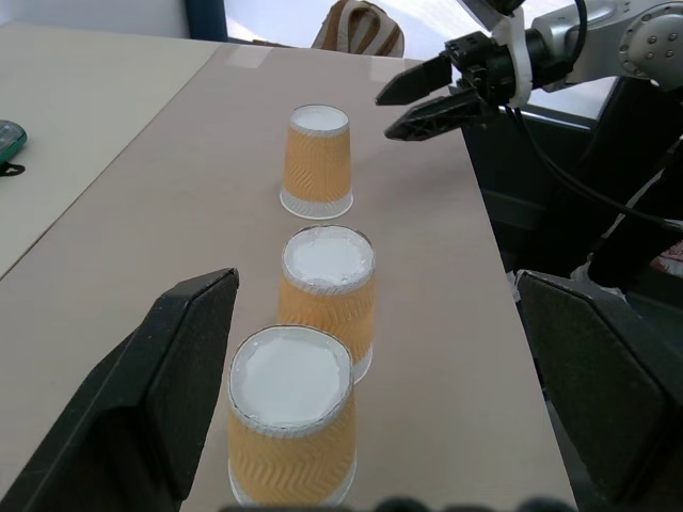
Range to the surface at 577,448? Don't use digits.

eight centimetres

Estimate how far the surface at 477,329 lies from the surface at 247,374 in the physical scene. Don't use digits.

nineteen centimetres

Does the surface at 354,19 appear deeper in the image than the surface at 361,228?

yes

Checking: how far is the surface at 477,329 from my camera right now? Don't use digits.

thirty centimetres

